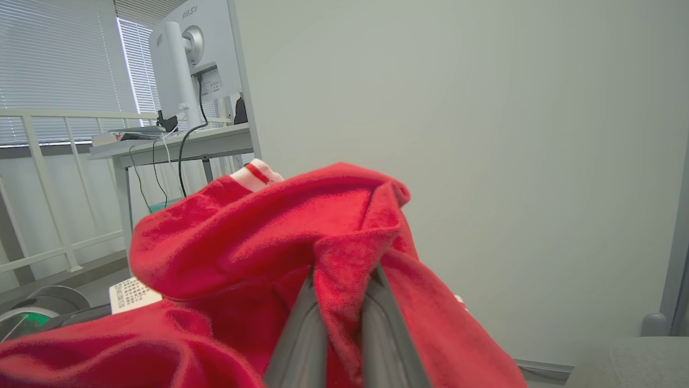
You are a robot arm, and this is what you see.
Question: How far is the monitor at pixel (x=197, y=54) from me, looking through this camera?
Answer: It's about 39.7in away.

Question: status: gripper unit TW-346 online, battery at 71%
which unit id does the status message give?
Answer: it's TW-346

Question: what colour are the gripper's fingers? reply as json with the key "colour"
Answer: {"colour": "dark grey"}

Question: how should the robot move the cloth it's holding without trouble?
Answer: keep a firm pinch and lift it slowly so the loose folds don't snag on anything nearby.

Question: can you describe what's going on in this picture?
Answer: a gripper with two dark grey fingers is pinching a piece of red fabric that has some white striped trim. behind it there's a plain pale wall or panel, and on the left a desk with a monitor seen from behind. further back are a white railing and windows with blinds.

